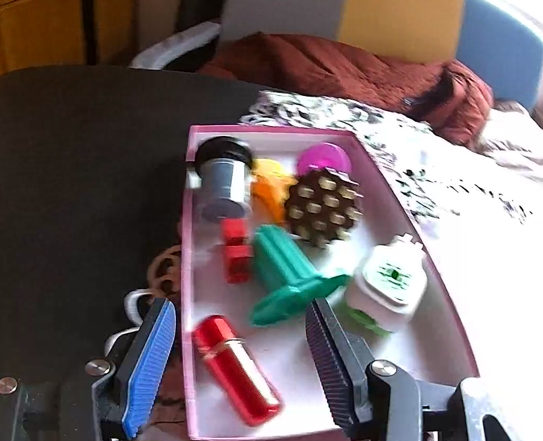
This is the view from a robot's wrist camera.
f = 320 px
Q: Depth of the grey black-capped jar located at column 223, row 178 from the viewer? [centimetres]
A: 25.4 centimetres
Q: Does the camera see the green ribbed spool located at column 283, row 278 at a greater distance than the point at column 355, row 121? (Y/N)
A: N
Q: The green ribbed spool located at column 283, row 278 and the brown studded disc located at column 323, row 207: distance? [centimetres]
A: 7.3 centimetres
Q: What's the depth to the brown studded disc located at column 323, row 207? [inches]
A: 9.9 inches
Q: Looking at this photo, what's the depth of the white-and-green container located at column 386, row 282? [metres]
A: 0.202 metres
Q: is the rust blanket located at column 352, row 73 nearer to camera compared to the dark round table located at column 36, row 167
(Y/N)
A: N
